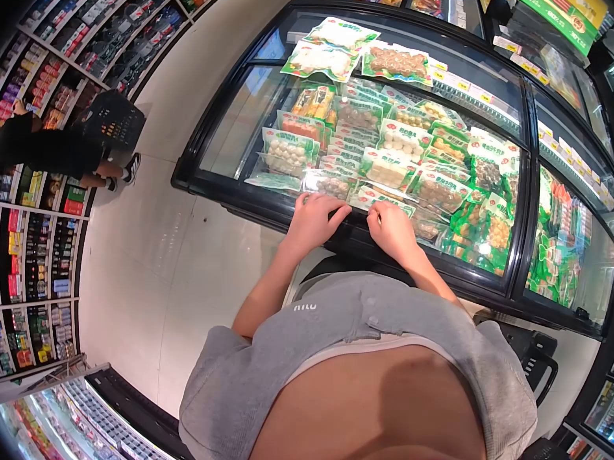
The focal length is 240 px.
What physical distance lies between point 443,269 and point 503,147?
67.5 cm

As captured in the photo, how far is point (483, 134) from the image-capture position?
702 millimetres

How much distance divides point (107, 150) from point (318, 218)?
2137 millimetres

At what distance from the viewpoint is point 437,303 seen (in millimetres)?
234

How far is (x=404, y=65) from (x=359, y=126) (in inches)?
14.54

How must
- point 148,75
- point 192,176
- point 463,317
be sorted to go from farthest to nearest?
point 148,75, point 192,176, point 463,317

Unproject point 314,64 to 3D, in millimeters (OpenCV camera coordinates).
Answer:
(13, -427, 517)

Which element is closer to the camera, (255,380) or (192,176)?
(255,380)

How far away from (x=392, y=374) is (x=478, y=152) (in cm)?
86.3

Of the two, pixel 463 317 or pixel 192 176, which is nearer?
pixel 463 317

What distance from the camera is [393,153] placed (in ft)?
2.531

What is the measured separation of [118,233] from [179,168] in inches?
53.93

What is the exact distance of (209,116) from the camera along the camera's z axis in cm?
59.0

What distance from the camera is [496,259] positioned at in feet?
2.277

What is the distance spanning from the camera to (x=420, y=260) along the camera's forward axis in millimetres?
369

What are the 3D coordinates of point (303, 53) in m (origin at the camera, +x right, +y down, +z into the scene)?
(-0.016, -0.485, 0.532)

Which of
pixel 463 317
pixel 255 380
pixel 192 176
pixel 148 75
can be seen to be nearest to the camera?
pixel 255 380

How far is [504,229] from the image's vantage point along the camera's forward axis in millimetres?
692

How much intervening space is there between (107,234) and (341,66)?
1.983 meters

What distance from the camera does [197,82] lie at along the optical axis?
5.321 feet

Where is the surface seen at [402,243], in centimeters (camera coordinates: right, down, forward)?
(15.9, 2.2, 38.0)

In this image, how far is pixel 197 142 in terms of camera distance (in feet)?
1.920

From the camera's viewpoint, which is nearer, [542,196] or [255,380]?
[255,380]
